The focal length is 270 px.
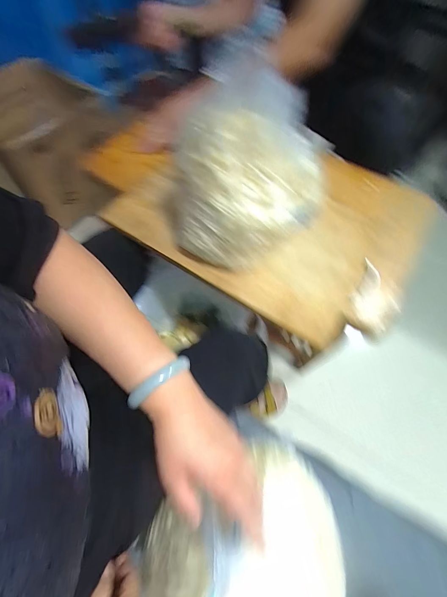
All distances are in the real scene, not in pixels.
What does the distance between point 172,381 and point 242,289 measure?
24.6cm

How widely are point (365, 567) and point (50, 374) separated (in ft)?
1.648

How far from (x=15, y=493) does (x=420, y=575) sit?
567mm

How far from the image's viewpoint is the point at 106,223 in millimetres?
543

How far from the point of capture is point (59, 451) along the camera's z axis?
0.586ft

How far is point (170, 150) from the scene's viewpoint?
2.178 ft

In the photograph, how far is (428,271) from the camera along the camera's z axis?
45.36 inches

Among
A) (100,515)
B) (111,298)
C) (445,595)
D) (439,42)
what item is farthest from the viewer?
(439,42)

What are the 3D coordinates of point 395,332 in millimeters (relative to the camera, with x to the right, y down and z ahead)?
(702, 139, 1120)

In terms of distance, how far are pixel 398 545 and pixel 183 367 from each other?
476 mm

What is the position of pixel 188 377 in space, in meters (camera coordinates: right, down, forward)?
(-0.035, 0.079, 0.272)

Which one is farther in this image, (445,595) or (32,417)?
(445,595)

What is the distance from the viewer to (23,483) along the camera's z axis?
0.506 ft

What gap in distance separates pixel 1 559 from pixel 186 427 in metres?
0.139

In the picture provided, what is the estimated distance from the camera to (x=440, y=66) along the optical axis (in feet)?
3.631

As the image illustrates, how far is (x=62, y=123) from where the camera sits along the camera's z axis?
3.327ft

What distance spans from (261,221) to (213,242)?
0.298 feet

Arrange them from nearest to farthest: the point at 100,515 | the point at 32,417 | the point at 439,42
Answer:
1. the point at 32,417
2. the point at 100,515
3. the point at 439,42

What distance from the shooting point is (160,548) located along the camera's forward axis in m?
0.315

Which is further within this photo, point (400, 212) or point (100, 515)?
point (400, 212)

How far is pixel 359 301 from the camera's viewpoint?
49.5 cm

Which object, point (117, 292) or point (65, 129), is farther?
point (65, 129)

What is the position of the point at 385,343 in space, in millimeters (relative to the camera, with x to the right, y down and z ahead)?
(656, 181, 1108)
